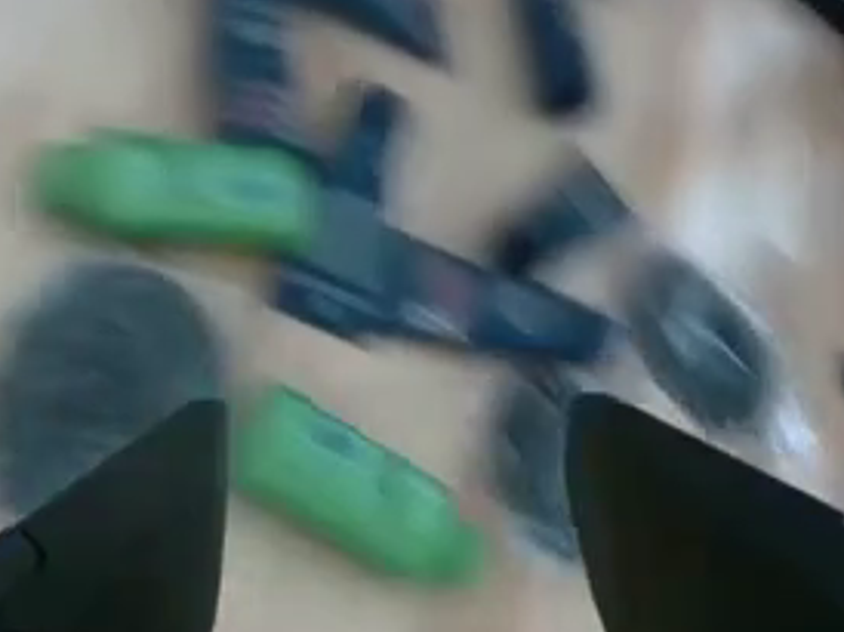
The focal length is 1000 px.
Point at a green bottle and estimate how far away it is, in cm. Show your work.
Location: (349, 488)
Endpoints: (333, 544), (389, 452)
Size in the image = √((389 - 333)² + (544 - 452)²) = 108 px
True size ≈ 3.6 cm
Depth = focal length · true size / size in the image = 1000 · 3.6 / 108 = 33.3 cm
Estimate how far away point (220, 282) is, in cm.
36.9
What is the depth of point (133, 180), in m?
0.339
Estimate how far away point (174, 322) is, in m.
0.349
